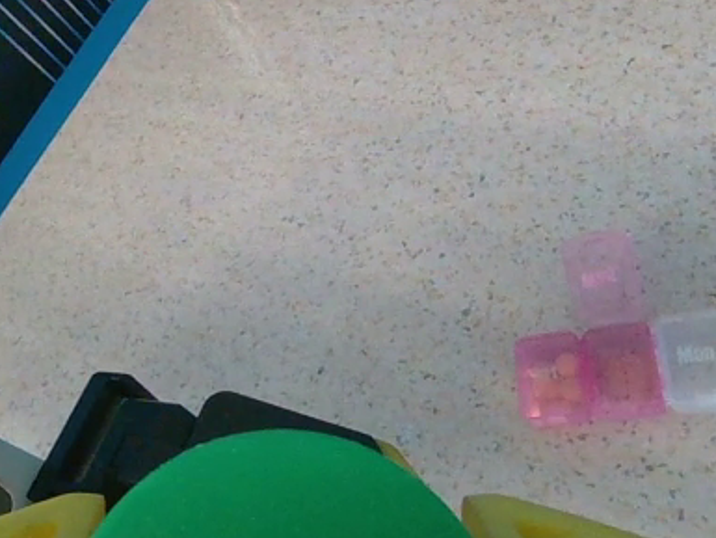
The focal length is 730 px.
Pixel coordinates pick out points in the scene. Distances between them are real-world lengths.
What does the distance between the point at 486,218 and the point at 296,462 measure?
0.351 m

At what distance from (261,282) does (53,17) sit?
17.58 inches

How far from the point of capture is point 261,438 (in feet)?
0.233

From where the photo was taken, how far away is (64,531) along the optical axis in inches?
3.00

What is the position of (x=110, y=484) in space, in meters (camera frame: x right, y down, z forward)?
(-0.050, 0.044, 0.143)

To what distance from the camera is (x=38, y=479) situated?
0.489 feet

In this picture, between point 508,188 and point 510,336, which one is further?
point 508,188

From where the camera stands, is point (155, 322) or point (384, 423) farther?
point (155, 322)

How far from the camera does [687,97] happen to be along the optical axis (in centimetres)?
39.4

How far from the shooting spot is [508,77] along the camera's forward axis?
45.4 cm

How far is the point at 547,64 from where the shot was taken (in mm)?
446

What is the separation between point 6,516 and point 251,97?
0.503 m

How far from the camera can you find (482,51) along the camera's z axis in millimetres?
474

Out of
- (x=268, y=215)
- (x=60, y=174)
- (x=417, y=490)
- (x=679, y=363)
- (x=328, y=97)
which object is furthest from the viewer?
(x=60, y=174)

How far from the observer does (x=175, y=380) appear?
1.462ft

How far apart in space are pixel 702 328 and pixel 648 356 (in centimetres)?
2.3

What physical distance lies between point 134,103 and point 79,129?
0.214ft

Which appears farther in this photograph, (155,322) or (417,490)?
(155,322)

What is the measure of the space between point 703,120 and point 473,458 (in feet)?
0.675

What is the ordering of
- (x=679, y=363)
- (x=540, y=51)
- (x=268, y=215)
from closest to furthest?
(x=679, y=363) < (x=540, y=51) < (x=268, y=215)

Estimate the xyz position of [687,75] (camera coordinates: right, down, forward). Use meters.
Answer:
(0.172, -0.102, 0.401)

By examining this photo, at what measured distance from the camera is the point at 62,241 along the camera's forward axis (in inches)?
22.41

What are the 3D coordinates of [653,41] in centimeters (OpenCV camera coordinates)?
(16.3, -12.6, 42.1)
